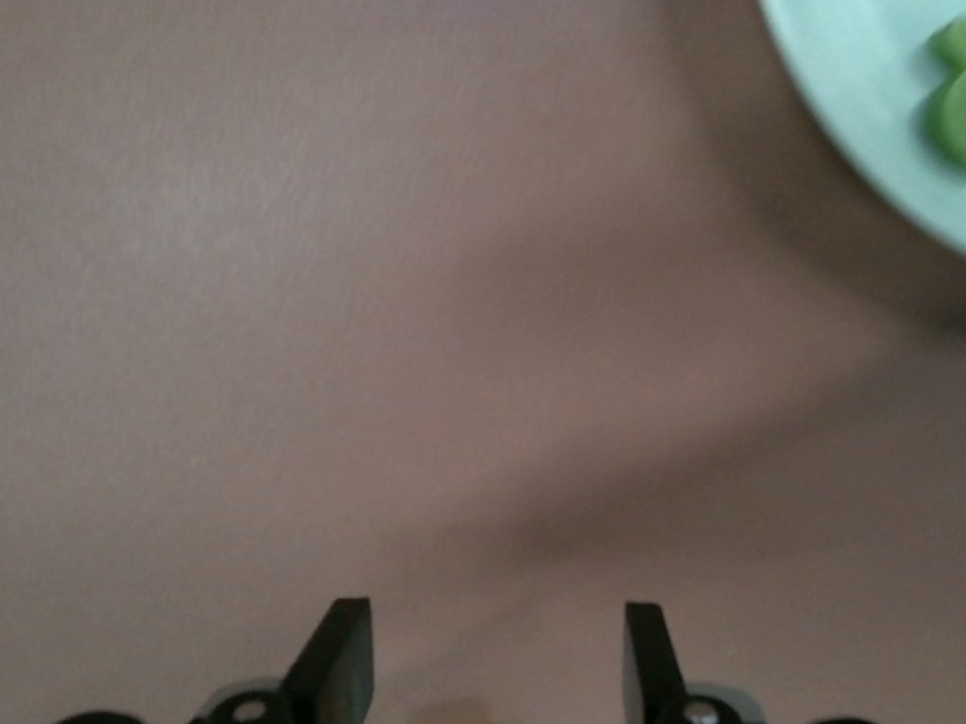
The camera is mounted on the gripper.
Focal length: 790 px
Q1. How far vertically does the green plate at (851, 13) sit from the gripper's forward line, in the gripper's own frame? In inches, please.
A1. up: 5.3

Q2. How far away along the pointing direction is the green plate at (851, 13) from the gripper fingertips? In inches, please.
A2. 0.9

